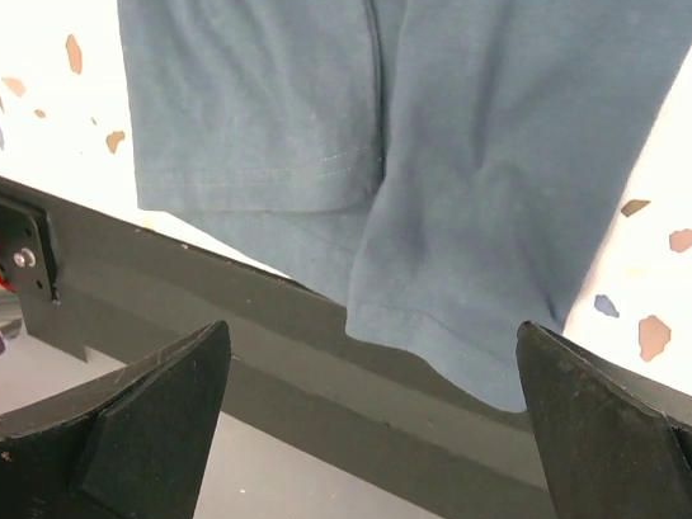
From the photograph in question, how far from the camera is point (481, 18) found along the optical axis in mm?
177

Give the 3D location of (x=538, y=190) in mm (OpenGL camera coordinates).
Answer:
(74, 26, -189)

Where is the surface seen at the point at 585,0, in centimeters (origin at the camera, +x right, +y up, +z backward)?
(7.8, 8.5, -16.0)

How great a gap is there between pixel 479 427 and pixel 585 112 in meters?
0.150

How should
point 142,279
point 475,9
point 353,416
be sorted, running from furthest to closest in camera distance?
point 142,279 → point 353,416 → point 475,9

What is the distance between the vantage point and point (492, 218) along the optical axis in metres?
0.201

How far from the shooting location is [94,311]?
354 millimetres

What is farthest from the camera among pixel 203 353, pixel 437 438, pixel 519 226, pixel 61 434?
pixel 437 438

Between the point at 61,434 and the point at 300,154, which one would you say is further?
the point at 300,154

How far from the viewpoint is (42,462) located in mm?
68

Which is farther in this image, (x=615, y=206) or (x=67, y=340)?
(x=67, y=340)

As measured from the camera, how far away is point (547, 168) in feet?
0.604

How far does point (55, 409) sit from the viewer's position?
0.085m

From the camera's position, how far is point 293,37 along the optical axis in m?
0.214

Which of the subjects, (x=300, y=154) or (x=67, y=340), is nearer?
(x=300, y=154)

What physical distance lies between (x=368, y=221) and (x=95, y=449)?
0.155m

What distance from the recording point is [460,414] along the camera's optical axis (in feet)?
0.788

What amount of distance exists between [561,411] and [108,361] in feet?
1.120

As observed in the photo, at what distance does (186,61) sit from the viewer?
246 millimetres

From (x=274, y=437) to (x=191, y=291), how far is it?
0.104 meters

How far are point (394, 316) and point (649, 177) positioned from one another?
116 millimetres

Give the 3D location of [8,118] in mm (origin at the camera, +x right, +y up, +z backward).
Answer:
(-212, 88, -327)

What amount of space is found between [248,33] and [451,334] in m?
0.160
